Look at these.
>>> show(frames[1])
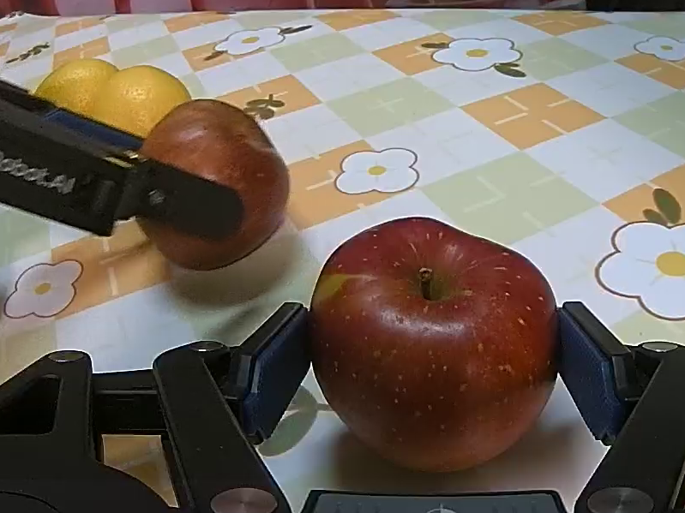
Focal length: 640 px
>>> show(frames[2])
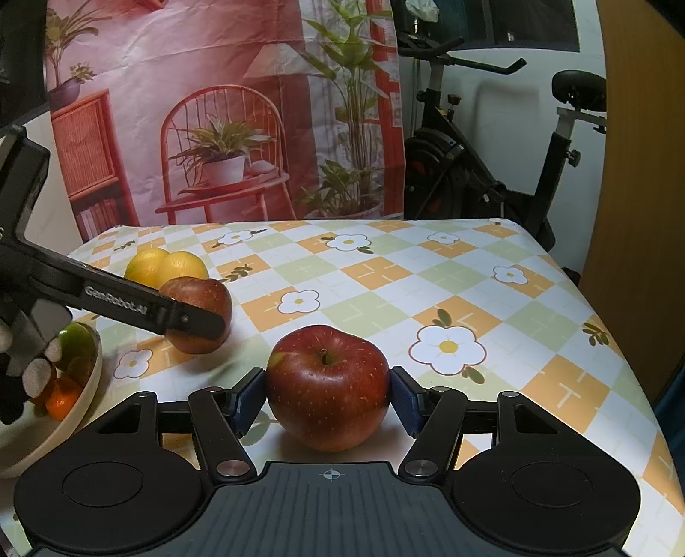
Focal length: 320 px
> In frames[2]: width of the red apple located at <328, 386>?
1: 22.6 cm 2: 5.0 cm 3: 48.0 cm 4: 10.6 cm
2
